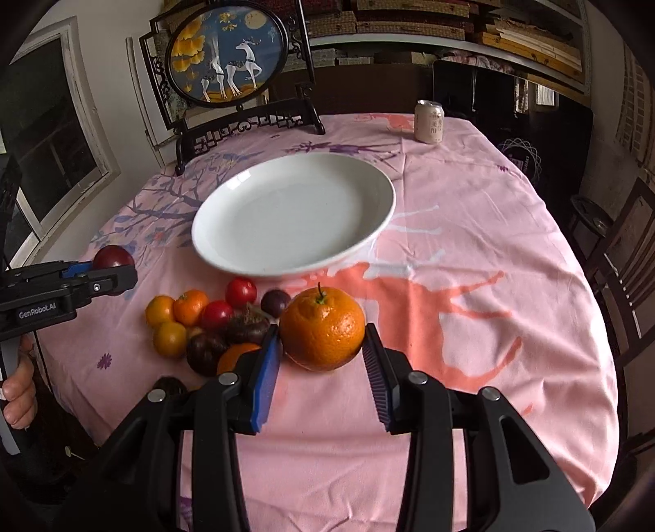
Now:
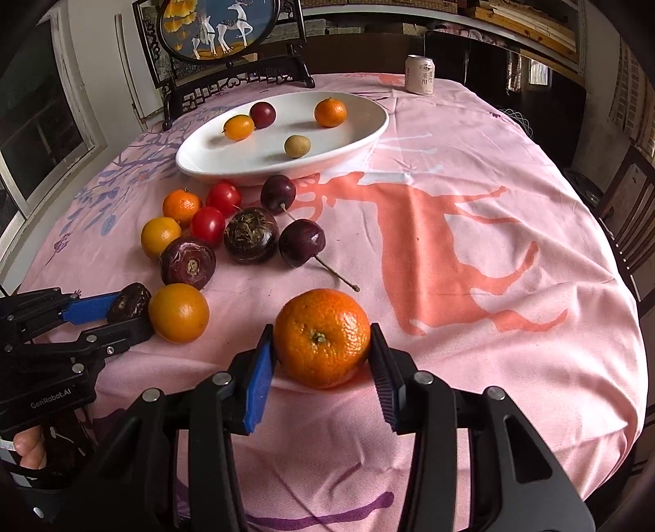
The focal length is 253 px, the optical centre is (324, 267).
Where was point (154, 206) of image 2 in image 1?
[174, 281]
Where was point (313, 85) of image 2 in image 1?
[324, 131]
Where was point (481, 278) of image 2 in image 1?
[462, 379]
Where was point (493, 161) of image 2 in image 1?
[495, 240]
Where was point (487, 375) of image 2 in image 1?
hidden
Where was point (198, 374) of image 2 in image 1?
hidden
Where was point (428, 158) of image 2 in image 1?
[431, 240]
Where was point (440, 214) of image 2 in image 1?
[435, 314]
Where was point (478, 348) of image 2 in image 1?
hidden
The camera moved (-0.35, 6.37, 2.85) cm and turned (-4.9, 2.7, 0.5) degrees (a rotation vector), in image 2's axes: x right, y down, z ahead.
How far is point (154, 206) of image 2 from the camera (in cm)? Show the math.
Same point in image 1: (174, 281)
Lens distortion: too large to triangulate
Depth ≈ 23.4 cm
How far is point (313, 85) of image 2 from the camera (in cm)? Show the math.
Same point in image 1: (324, 131)
Lens distortion: too large to triangulate
Depth ≈ 48.7 cm
